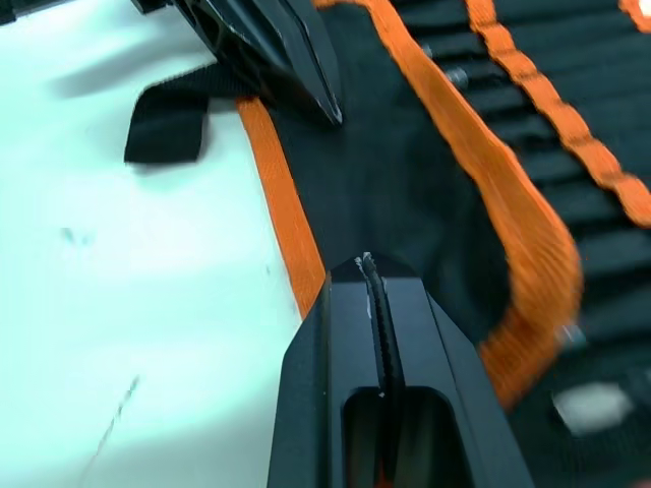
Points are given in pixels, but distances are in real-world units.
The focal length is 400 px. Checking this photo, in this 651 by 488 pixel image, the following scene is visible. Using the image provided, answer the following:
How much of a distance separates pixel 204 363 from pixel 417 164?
8.1cm

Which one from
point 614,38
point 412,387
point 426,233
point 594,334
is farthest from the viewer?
point 614,38

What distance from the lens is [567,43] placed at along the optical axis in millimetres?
140

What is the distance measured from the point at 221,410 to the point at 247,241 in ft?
0.15

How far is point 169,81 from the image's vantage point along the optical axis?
132mm

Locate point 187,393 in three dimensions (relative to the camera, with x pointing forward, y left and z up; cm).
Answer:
(9.4, 3.3, -3.6)

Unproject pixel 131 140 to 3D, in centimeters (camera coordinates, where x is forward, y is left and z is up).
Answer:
(12.7, 6.2, 3.2)

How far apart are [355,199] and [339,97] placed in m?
0.04

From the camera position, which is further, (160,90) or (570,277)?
(160,90)

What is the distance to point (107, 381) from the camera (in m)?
0.10

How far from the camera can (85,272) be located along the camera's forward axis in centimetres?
11.1

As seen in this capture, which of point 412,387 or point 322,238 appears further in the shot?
point 322,238

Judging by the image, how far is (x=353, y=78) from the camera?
5.32 inches

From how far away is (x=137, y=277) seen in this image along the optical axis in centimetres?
10.9

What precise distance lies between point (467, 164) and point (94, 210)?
0.11 metres

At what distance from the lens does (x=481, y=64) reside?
136 mm

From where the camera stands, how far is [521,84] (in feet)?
0.42

